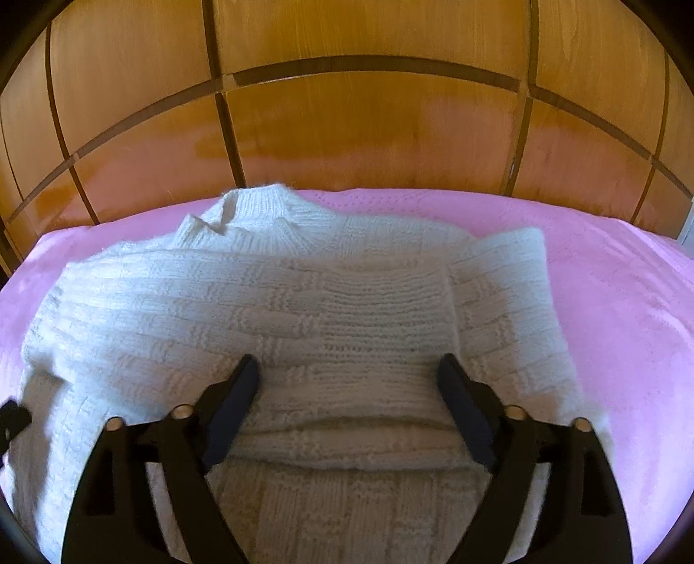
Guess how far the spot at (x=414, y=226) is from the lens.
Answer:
Close to 203 millimeters.
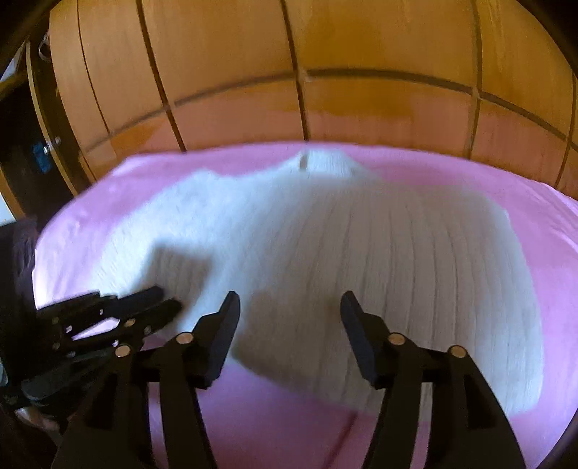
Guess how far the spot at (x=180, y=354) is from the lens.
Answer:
Close to 65 millimeters.
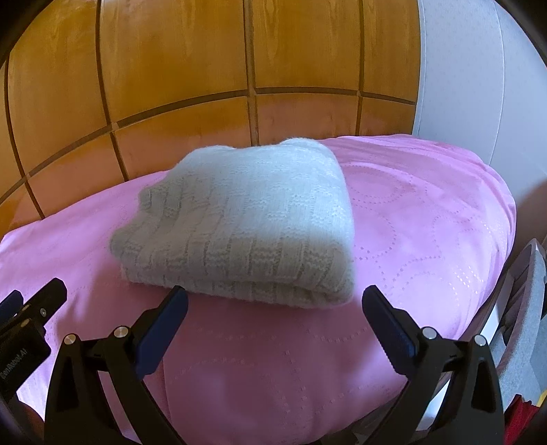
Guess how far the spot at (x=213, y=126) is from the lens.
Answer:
Close to 503 millimeters.
